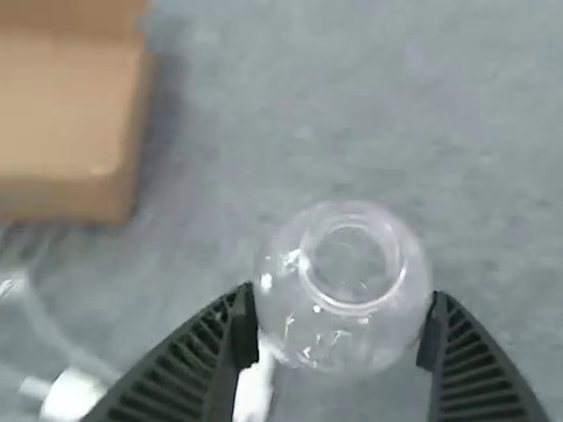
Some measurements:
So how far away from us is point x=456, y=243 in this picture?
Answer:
around 35.0 centimeters
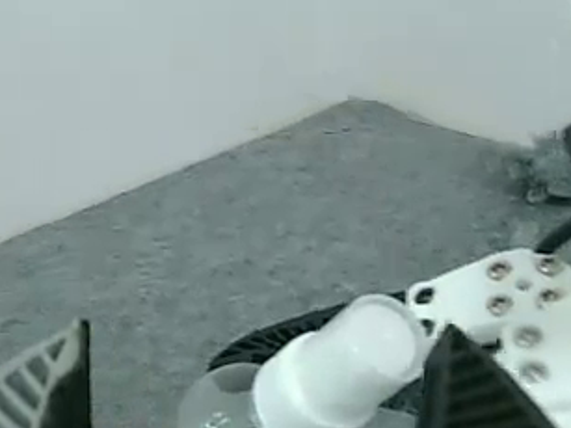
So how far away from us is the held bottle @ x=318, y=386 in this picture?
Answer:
around 19.1 centimeters
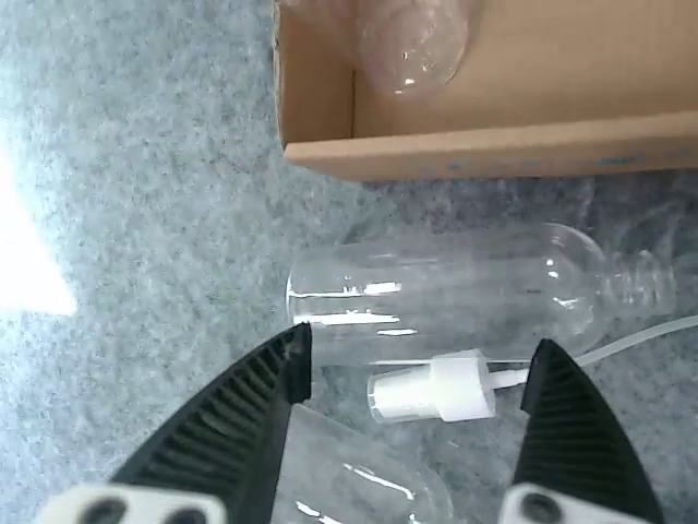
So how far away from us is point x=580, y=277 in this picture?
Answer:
around 16.6 centimeters
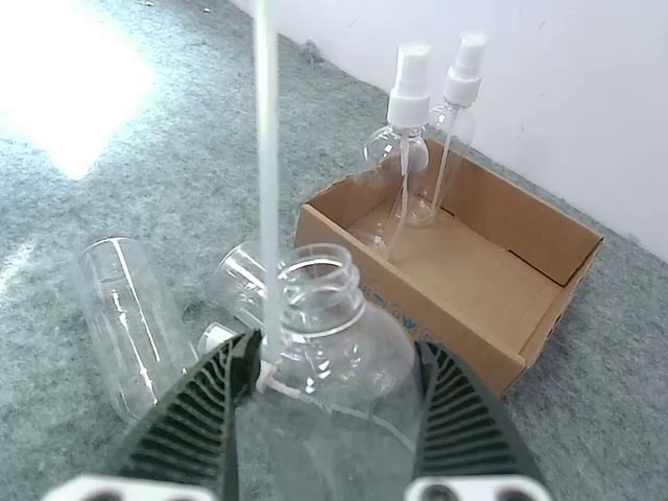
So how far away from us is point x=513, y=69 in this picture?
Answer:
around 45.9 centimeters
